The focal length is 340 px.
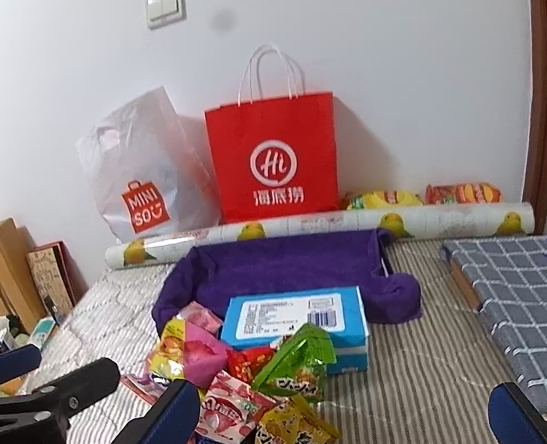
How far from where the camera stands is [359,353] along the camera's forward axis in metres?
0.322

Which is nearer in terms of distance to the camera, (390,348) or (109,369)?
(109,369)

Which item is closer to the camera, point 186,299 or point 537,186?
point 186,299

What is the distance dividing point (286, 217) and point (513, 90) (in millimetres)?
572

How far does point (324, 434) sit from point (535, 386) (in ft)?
0.689

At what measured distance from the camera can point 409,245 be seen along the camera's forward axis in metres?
0.575

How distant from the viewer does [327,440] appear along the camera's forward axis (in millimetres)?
259

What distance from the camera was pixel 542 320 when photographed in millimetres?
305

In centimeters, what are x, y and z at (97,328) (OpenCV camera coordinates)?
(-30.3, 15.8, 50.3)

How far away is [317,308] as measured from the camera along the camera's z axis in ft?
1.178

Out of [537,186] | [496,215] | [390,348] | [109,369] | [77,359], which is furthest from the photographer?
[537,186]

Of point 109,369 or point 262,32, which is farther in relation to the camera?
point 262,32

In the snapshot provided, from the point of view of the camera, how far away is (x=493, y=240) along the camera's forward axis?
48.5 cm

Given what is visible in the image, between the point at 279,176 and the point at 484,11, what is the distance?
22.26 inches

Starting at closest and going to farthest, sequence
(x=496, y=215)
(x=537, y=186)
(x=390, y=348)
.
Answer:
(x=390, y=348) < (x=496, y=215) < (x=537, y=186)

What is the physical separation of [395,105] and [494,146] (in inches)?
9.77

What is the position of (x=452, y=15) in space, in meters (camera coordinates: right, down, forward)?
(0.331, -0.453, 0.548)

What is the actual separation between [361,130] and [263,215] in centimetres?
26.9

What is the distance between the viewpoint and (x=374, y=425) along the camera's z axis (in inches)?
10.52

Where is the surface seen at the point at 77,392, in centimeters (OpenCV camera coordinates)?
(-9.2, 6.8, 12.1)

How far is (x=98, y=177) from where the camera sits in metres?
0.634

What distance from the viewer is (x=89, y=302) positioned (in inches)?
23.04

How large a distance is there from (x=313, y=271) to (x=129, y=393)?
330 mm
